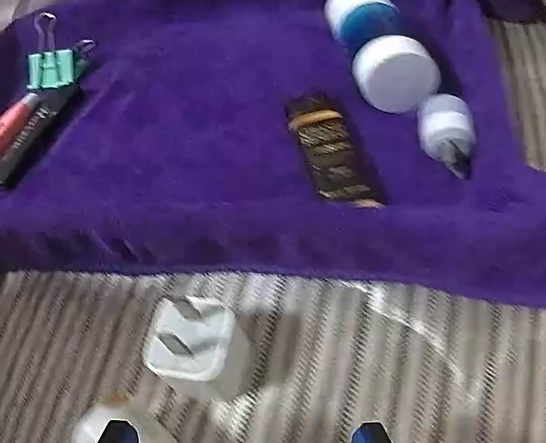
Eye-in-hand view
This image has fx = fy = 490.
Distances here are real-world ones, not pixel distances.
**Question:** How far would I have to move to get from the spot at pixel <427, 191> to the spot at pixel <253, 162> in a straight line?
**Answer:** 79 mm.

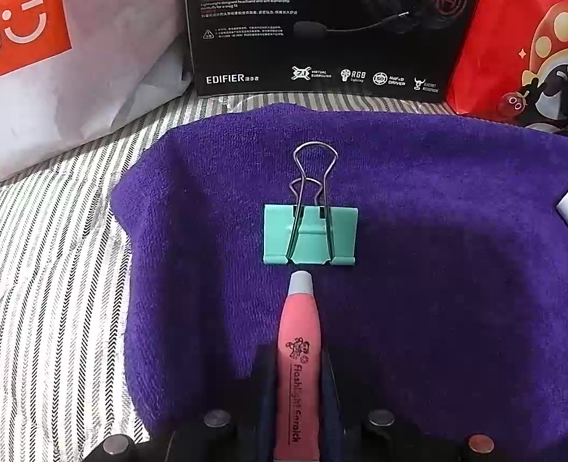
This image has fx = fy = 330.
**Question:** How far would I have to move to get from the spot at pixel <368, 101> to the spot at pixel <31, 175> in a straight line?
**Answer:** 275 mm.

